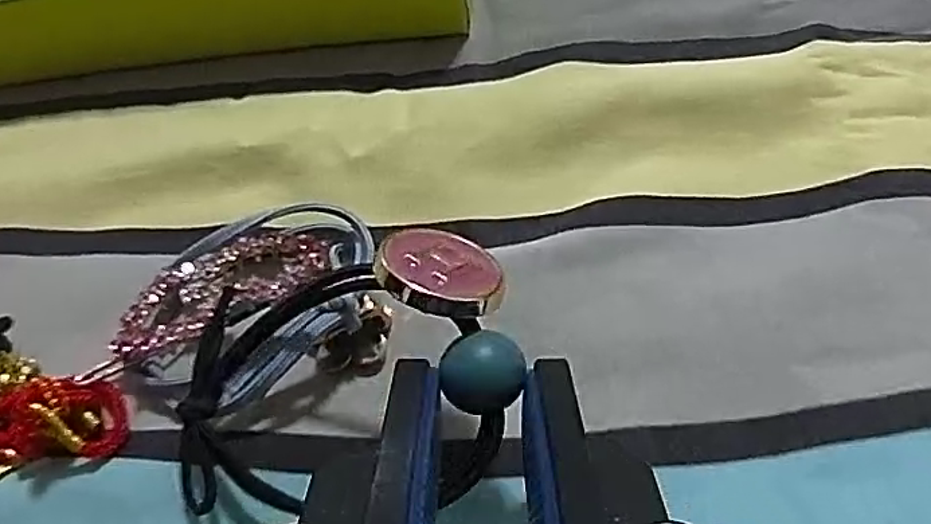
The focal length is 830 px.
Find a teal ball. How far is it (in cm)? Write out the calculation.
Location: (481, 370)
Edge pixels: (483, 329), (483, 417)
Size in pixels = 417 − 329 = 88 px
Actual size ≈ 1.3 cm
Depth = focal length × actual size ÷ size in pixels = 830 × 1.3 ÷ 88 = 12.3 cm
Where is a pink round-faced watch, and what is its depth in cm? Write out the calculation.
Location: (445, 272)
Edge pixels: (379, 256), (504, 288)
Size in pixels = √((504 − 379)² + (288 − 256)²) = 129 px
Actual size ≈ 2.0 cm
Depth = focal length × actual size ÷ size in pixels = 830 × 2.0 ÷ 129 = 12.9 cm
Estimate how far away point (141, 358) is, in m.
0.15
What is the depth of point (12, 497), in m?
0.14
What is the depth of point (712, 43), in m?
0.20
